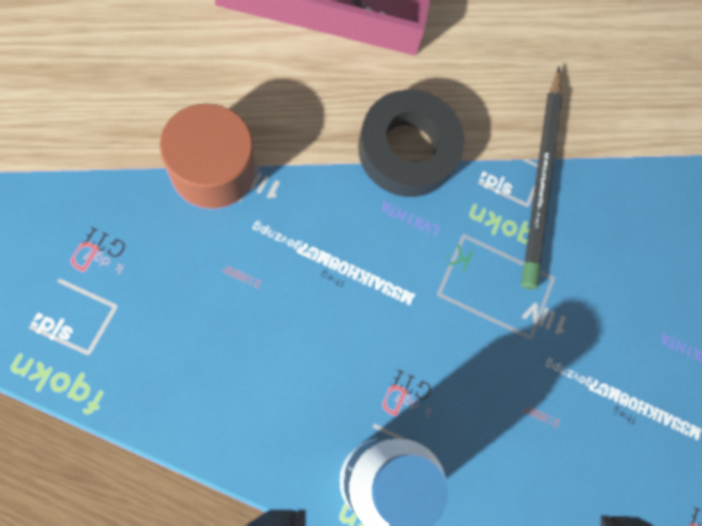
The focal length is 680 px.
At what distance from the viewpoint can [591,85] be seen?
433 mm

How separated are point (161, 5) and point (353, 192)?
16.4 cm

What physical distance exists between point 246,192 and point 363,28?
12.3 centimetres

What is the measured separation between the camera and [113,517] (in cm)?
119.7

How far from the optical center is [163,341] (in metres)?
0.368

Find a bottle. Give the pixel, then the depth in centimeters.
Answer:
(394, 484), 27.1 centimeters

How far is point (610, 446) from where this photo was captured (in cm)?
37.6

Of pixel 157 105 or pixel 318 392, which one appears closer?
pixel 318 392

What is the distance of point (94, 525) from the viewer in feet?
3.910

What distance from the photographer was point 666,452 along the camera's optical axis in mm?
378

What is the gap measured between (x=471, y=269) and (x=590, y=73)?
0.160m

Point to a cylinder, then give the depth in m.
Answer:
(208, 155), 0.357 m

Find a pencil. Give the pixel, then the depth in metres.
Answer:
(543, 186), 0.401 metres

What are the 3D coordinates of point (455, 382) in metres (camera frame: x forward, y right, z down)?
(0.377, 0.059, 0.067)

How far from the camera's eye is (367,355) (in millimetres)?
376

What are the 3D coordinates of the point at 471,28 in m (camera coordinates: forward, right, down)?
(0.435, 0.078, -0.152)

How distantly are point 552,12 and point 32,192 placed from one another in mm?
340

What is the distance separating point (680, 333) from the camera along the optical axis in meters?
0.397

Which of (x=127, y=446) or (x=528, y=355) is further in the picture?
(x=528, y=355)
